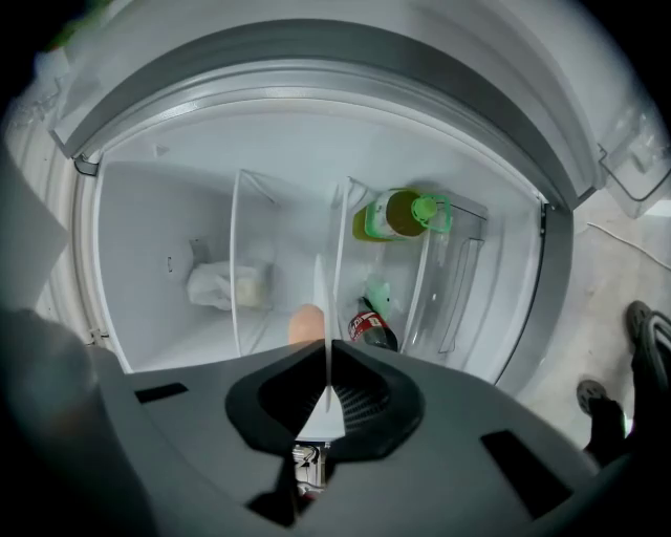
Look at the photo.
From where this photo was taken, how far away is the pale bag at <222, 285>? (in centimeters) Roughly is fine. 37 centimeters
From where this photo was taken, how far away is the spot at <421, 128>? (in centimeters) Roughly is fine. 11 centimeters
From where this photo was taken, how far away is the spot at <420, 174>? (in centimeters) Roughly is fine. 21 centimeters
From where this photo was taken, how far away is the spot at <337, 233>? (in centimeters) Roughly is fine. 54 centimeters
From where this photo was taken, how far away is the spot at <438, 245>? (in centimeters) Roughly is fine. 27 centimeters
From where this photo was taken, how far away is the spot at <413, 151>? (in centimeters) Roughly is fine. 16 centimeters
